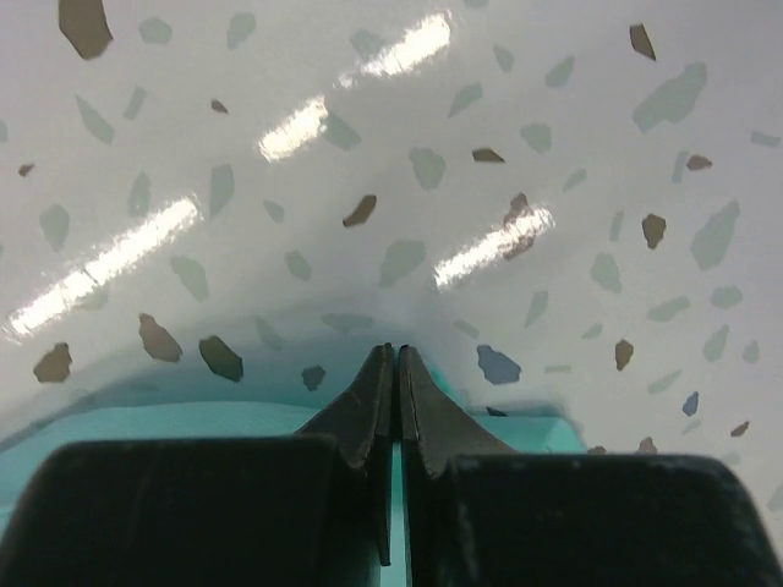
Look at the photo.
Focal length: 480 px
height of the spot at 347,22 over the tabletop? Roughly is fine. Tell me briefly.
It's 0.00 m up.
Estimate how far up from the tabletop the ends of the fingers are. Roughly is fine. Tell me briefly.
I'd estimate 0.03 m.
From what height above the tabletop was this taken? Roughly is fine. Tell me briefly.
The camera is at 0.16 m.
